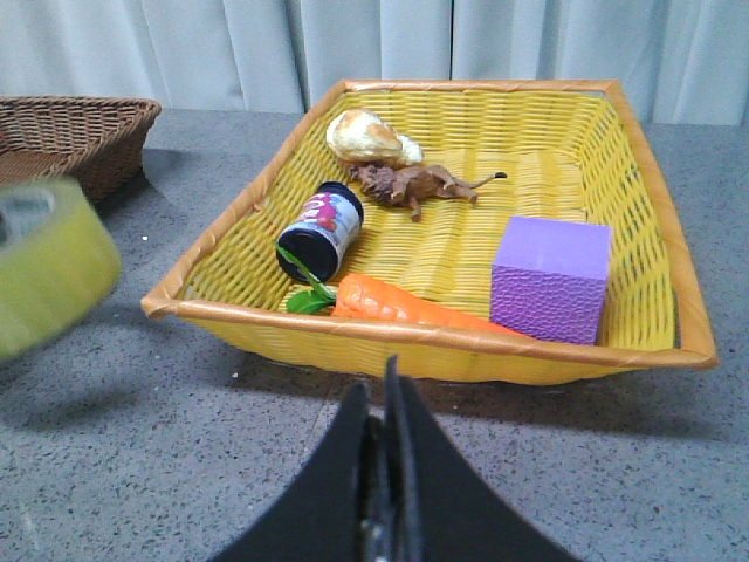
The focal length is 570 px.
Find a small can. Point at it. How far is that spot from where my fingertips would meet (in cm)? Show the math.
Where the fingertips would meet: at (385, 425), depth ~ 11.7 cm
Small can: at (325, 227), depth ~ 40.6 cm
Ahead = object depth - fingertip depth = 40.6 - 11.7 = 28.9 cm
Right of the fingertips ~ -3.5 cm
Down from the fingertips ~ -6.0 cm
Total distance = sqrt(ahead**2 + right**2 + down**2) = sqrt(28.9**2 + (-3.5)**2 + (-6.0)**2) = 29.7 cm
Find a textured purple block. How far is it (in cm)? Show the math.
Location: (550, 268)
Edge pixels: (492, 273), (605, 286)
Apparent size = sqrt((605 - 492)**2 + (286 - 273)**2) = 114 px
True size ~ 5.9 cm
Distance = focal length * true size / apparent size = 570 * 5.9 / 114 = 29.5 cm
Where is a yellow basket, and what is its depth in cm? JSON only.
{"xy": [568, 141], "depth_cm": 57.8}
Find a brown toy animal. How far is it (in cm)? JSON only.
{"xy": [406, 186], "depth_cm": 49.5}
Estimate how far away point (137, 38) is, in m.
0.776
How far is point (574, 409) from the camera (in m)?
0.326
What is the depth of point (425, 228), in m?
0.487
